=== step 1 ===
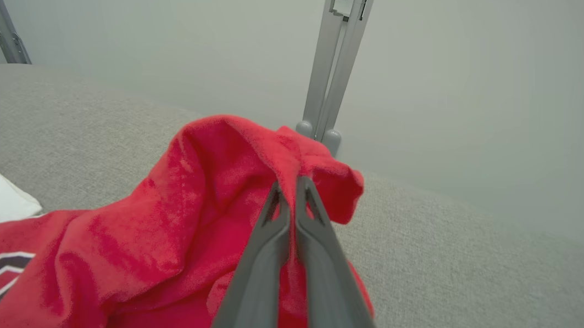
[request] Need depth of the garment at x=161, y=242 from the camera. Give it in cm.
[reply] 13.4 centimeters
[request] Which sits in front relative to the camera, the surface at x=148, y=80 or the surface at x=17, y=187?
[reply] The surface at x=17, y=187
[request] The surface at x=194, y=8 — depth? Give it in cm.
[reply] 55.3 centimeters
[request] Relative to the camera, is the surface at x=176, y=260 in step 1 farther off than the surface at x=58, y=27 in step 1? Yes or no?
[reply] No
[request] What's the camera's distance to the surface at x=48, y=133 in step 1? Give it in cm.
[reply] 27.4 centimeters
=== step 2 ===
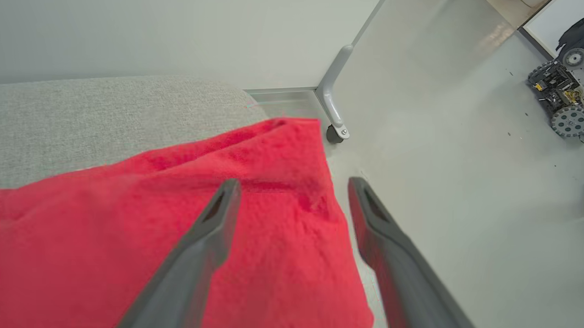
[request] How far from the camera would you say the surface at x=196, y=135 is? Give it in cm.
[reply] 28.1 centimeters
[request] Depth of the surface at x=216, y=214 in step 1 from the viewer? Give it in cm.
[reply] 13.9 centimeters
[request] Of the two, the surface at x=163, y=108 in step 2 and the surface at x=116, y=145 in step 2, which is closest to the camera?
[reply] The surface at x=116, y=145 in step 2
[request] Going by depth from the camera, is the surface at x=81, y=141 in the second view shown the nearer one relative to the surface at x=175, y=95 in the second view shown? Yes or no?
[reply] Yes
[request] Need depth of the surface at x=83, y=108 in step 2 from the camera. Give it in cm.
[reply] 24.6 centimeters
